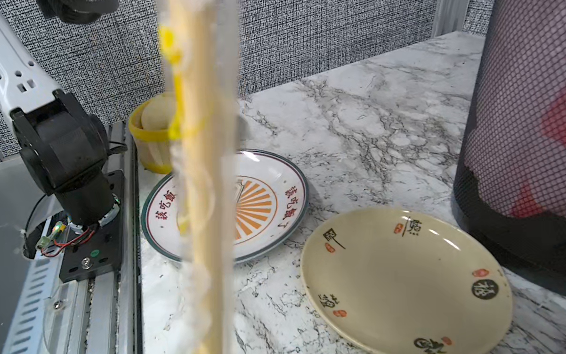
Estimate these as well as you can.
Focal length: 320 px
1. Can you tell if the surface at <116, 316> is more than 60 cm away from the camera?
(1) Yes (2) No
2
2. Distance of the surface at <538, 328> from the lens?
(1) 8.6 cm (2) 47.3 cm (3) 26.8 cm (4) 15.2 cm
3
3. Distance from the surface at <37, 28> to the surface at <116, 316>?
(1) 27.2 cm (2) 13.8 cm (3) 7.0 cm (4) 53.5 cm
4
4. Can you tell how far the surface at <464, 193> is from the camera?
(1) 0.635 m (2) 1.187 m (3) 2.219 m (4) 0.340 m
4
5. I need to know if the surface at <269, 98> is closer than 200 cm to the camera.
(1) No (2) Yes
2
